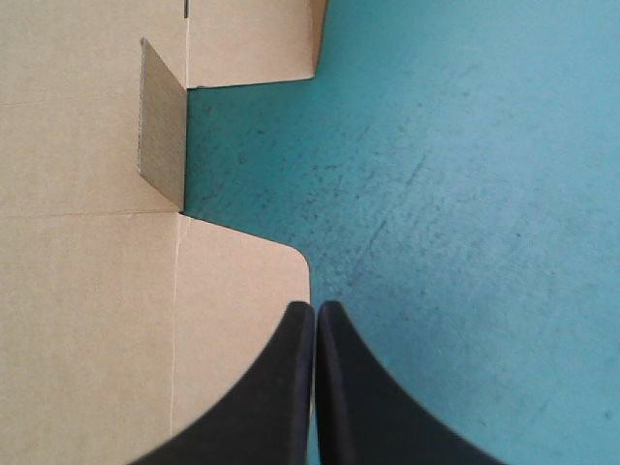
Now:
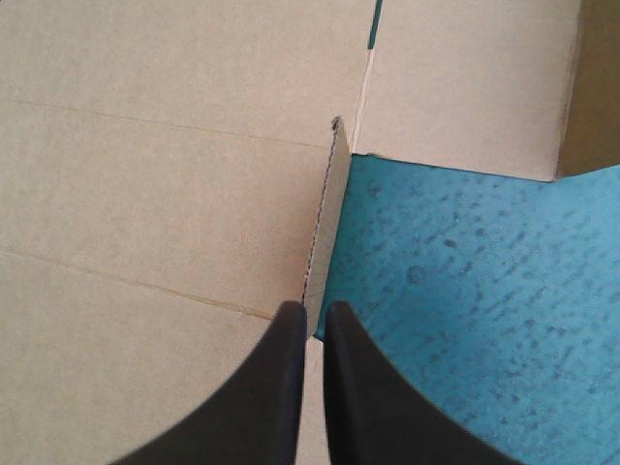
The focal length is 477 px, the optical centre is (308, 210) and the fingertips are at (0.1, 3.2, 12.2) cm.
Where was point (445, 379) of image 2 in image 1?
[272, 217]
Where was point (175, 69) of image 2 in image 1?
[54, 60]
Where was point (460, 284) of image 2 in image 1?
[271, 155]
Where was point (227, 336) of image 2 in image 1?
[123, 232]
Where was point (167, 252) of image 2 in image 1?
[69, 188]
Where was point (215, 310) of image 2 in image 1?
[111, 218]
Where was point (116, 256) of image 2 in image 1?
[32, 201]
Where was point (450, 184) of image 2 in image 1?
[254, 94]
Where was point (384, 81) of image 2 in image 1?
[199, 37]
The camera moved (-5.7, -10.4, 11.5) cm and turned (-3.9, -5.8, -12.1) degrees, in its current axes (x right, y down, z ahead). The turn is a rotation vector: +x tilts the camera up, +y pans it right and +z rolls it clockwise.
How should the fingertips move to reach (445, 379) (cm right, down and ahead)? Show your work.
In image 1: (272, 217)
Lens distortion: small
Corrected for the turn = (272, 217) rotated by (3.9, 5.8, 12.1) degrees = (323, 182)
Parallax in y = 182 - 379 = -197 px
Pixels from centre = 182 - 210 = -28 px
Depth = (focal length · move down - pixels from centre · move ahead) / parallax = (477 · (-10.4) - (-28) · 11.5) / (-197) = (-4960.8 - (-322)) / (-197) = -4638.8 / (-197) = 23.5 cm
Right of the camera = (x - centre x) · depth / focal length = (445 - 308) · 23.5 / 477 = 6.7 cm
Down from the camera = (y - centre y) · depth / focal length = (379 - 210) · 23.5 / 477 = 8.3 cm
Offset = (right, down, depth) - fingertips = (6.7, 8.3, 23.5) - (0.1, 3.2, 12.2) = (6.6, 5.1, 11.3) cm
Between the fingers? no
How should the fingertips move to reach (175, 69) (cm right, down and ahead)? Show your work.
In image 1: (54, 60)
Lens distortion: small
Corrected for the turn = (54, 60) rotated by (3.9, 5.8, 12.1) degrees = (146, -13)
Parallax in y = -13 - 69 = -82 px
Pixels from centre = -13 - 210 = -223 px
Depth = (focal length · move down - pixels from centre · move ahead) / parallax = (477 · (-10.4) - (-223) · 11.5) / (-82) = (-4960.8 - (-2564.5)) / (-82) = -2396.3 / (-82) = 29.2 cm
Right of the camera = (x - centre x) · depth / focal length = (175 - 308) · 29.2 / 477 = -8.1 cm
Down from the camera = (y - centre y) · depth / focal length = (69 - 210) · 29.2 / 477 = -8.6 cm
Offset = (right, down, depth) - fingertips = (-8.1, -8.6, 29.2) - (0.1, 3.2, 12.2) = (-8.2, -11.8, 17.0) cm
Between the fingers? no
